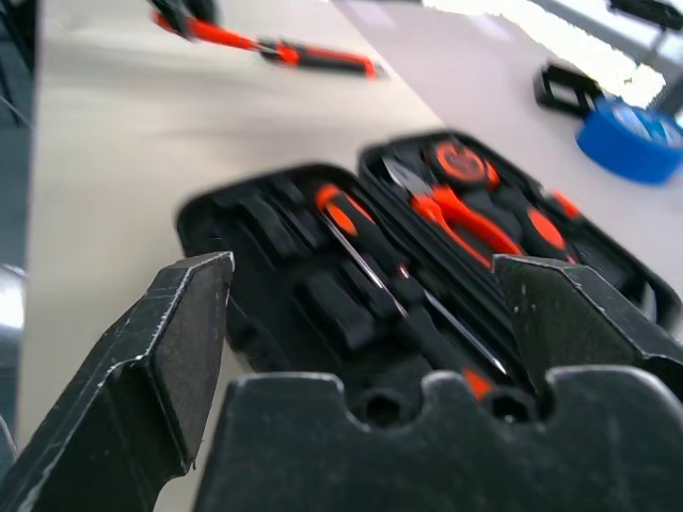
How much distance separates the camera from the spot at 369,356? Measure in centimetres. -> about 23.8 cm
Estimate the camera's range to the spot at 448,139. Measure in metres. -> about 0.393 m
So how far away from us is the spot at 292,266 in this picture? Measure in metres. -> about 0.274 m
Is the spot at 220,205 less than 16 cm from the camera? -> no
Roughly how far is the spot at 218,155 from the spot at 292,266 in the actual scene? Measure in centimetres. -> about 14.1 cm
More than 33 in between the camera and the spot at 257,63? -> no
